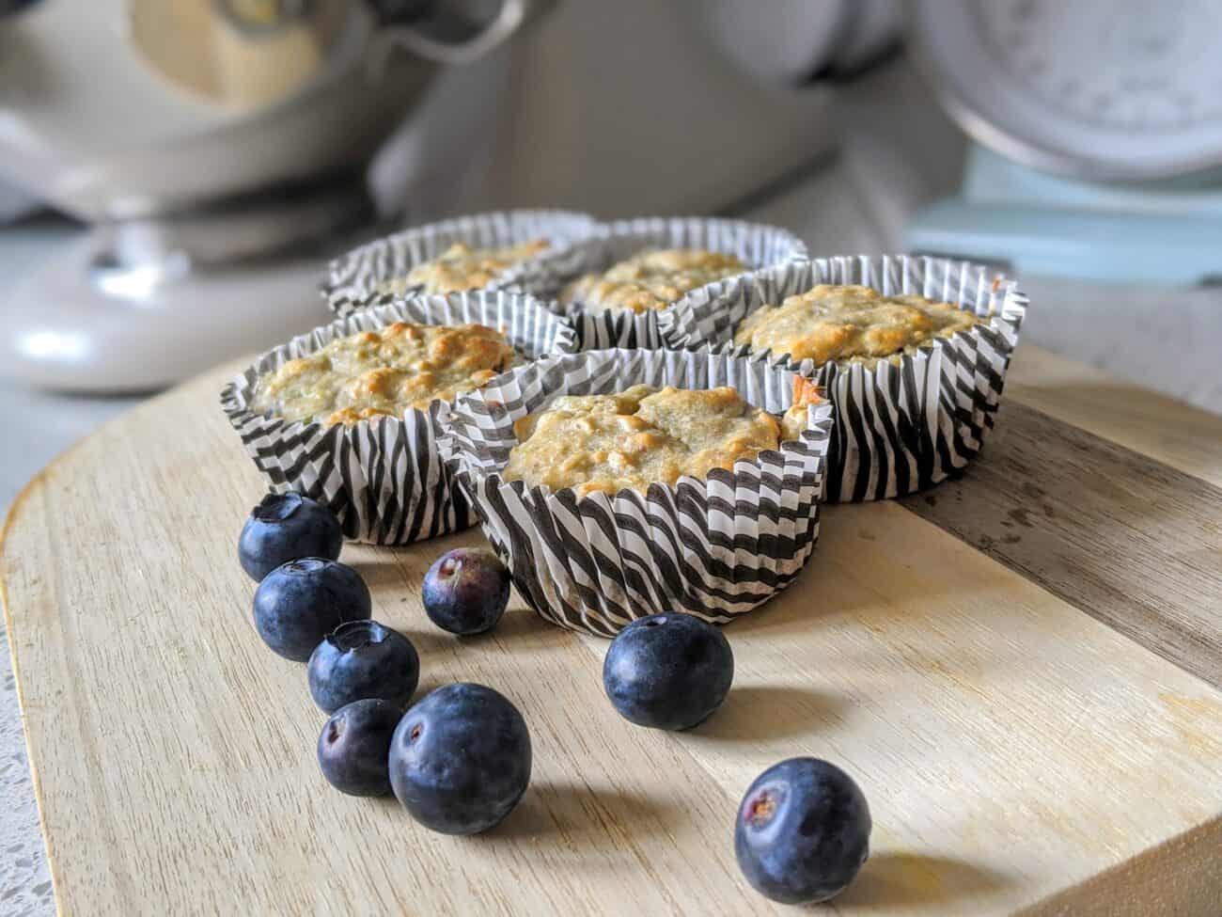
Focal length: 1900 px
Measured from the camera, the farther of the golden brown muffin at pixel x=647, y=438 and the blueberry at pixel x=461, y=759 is the golden brown muffin.
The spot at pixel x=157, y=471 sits 37.2 cm from the camera.
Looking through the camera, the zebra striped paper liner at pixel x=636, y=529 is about 29.6 cm away.
